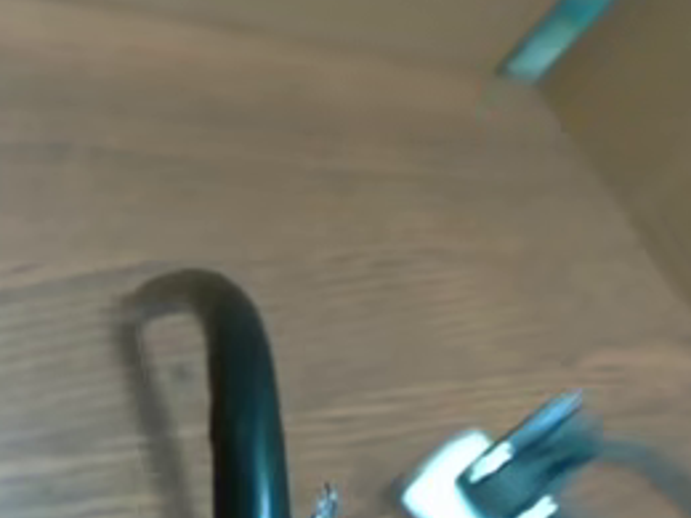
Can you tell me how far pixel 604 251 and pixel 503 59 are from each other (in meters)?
0.27

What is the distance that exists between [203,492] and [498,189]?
0.49 metres

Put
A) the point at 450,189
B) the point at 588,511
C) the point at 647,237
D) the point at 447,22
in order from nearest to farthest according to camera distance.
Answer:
the point at 588,511 → the point at 450,189 → the point at 447,22 → the point at 647,237

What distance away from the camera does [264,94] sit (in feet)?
2.43

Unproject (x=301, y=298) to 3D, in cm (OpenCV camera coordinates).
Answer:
(-3.1, 2.8, 60.9)

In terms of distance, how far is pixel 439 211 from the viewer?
77.7cm

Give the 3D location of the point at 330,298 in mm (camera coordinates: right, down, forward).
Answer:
(-11, 29, 627)

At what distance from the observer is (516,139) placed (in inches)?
37.50

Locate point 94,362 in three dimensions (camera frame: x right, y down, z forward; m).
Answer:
(-0.142, 0.059, 0.483)

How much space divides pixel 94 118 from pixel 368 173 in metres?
0.25

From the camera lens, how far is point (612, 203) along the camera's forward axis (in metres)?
0.98

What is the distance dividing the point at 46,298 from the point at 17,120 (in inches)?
5.67

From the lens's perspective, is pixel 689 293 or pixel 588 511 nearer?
pixel 588 511

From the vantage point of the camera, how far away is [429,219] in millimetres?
760

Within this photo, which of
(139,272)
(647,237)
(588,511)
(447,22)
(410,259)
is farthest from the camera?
(647,237)

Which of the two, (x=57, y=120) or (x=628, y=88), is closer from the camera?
(x=57, y=120)

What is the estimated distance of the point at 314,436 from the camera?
1.769 feet

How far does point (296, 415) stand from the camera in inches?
21.27

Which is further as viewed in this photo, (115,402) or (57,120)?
(57,120)

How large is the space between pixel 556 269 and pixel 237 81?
34.5cm

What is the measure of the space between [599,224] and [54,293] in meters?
0.62

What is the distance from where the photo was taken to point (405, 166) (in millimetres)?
794

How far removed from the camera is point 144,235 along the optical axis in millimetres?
563
